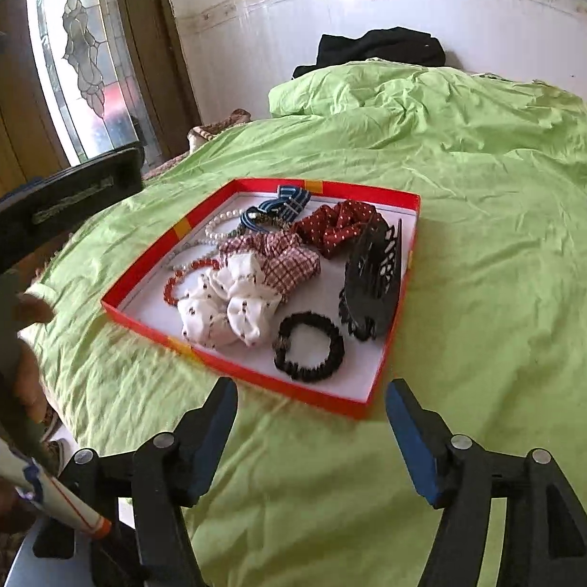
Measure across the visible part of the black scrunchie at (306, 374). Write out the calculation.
True size ≈ 5.1 cm
Edge pixels: (277, 336), (342, 359)
Apparent size = √((342 − 277)² + (359 − 336)²) = 69 px
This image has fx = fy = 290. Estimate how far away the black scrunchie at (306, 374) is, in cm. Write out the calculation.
Distance from the camera = focal length × true size ÷ apparent size = 290 × 5.1 ÷ 69 = 21.4 cm
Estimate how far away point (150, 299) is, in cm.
27.1
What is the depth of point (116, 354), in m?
0.226
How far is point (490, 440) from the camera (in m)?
0.147
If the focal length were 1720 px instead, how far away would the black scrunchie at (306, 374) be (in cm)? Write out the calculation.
Distance from the camera = focal length × true size ÷ apparent size = 1720 × 5.1 ÷ 69 = 127.1 cm
